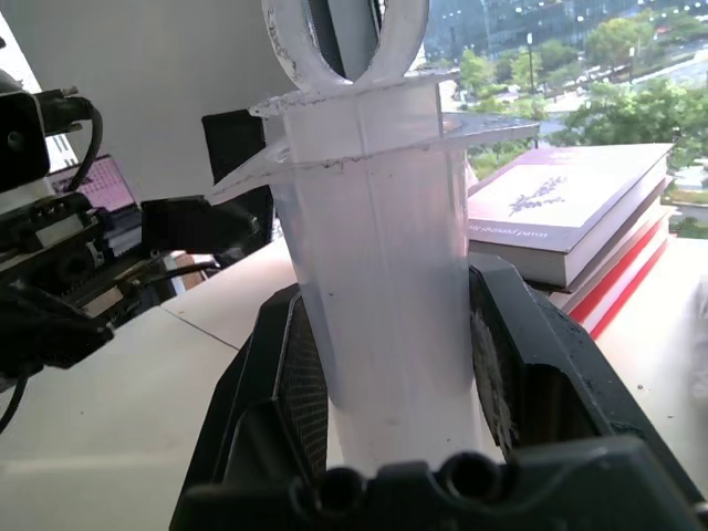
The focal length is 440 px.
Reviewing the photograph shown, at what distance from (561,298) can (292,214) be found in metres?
0.312

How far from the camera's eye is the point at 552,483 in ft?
0.172

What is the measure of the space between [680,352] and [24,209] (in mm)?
428

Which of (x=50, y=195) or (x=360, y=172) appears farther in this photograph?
(x=50, y=195)

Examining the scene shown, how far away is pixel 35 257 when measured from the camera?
16.2 centimetres

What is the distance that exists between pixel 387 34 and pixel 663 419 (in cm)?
32.4

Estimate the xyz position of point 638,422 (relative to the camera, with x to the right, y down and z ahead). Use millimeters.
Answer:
(41, 22, 61)

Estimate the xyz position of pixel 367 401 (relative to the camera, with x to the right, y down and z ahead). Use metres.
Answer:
(0.004, 0.028, 0.089)

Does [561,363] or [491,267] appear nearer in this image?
[561,363]

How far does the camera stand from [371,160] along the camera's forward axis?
0.225ft

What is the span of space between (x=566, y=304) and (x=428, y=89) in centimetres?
31.3

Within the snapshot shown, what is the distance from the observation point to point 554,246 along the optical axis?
33.1 centimetres

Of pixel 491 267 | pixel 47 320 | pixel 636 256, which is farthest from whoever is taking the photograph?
pixel 636 256

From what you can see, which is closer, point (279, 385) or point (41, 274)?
point (279, 385)

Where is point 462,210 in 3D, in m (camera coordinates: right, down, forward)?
(0.021, -0.010, 0.080)

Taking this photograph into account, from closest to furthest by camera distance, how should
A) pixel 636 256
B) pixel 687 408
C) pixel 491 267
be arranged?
1. pixel 491 267
2. pixel 687 408
3. pixel 636 256

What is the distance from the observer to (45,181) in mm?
174

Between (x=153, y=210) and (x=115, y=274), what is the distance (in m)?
0.034

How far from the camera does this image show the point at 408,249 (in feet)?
0.244

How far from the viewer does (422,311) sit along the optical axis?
0.079 meters

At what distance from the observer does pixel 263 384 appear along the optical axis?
0.215ft

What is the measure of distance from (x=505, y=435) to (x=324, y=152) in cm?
5.6

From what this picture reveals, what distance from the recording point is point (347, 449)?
0.327ft
